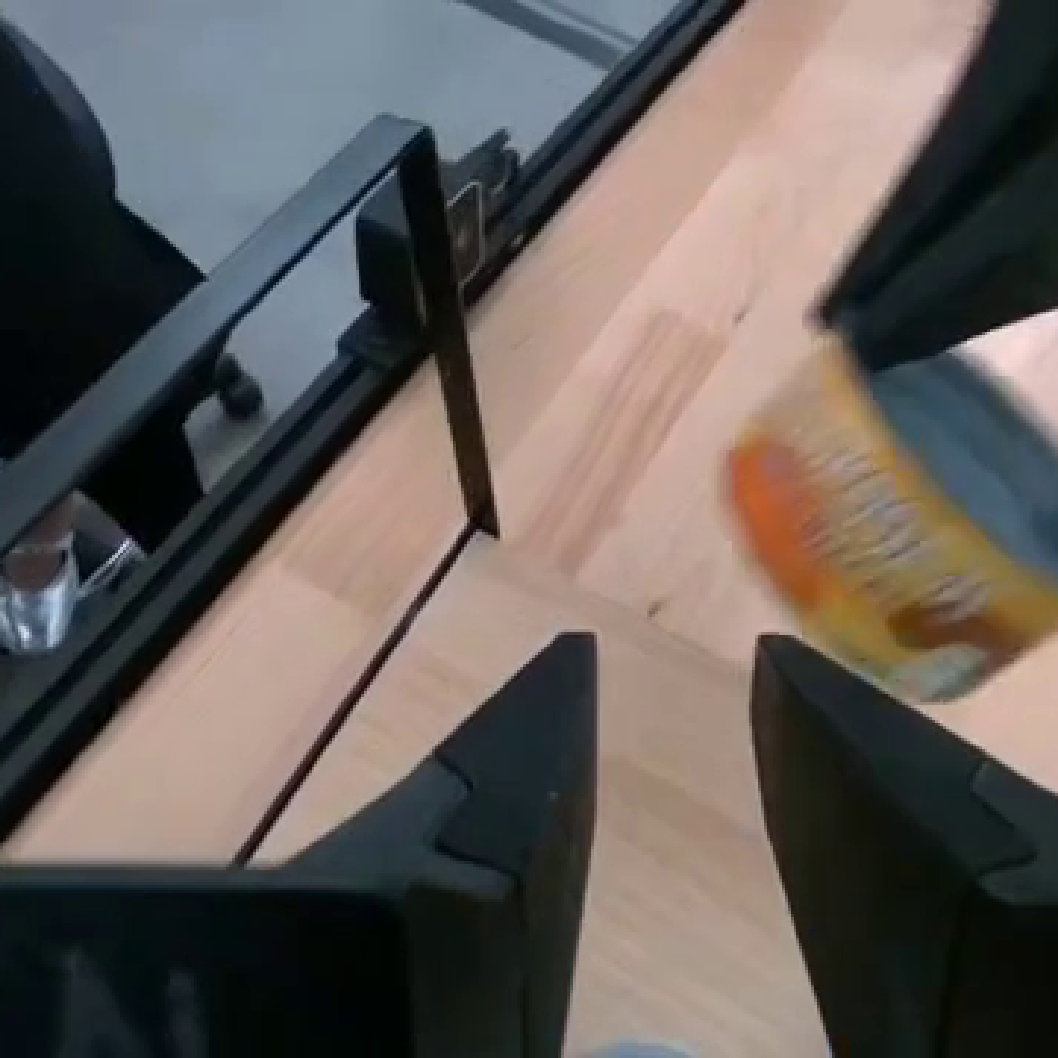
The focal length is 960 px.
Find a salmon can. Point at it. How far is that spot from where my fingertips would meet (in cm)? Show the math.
Where the fingertips would meet: at (676, 687), depth: about 10.9 cm
Salmon can: at (933, 542), depth: about 13.9 cm
Ahead = object depth - fingertip depth = 13.9 - 10.9 = 3.0 cm
Right of the fingertips: about 4.0 cm
Down from the fingertips: about -1.6 cm
Distance = sqrt(ahead^2 + right^2 + down^2) = sqrt(3.0^2 + 4.0^2 + (-1.6)^2) = 5.2 cm
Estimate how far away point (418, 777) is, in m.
0.07
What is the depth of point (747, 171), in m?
0.46
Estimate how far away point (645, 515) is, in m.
0.35
